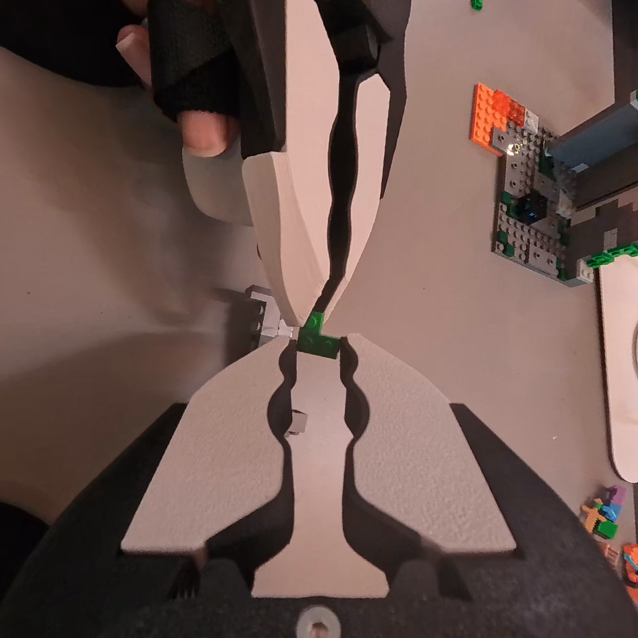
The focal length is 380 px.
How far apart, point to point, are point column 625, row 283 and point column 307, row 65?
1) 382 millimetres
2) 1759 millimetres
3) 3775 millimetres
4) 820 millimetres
1) 382 millimetres

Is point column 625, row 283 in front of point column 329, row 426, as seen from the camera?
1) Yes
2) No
2) No

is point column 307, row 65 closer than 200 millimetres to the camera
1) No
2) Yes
2) Yes

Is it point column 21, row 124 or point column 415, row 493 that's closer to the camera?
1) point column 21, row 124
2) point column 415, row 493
2) point column 415, row 493

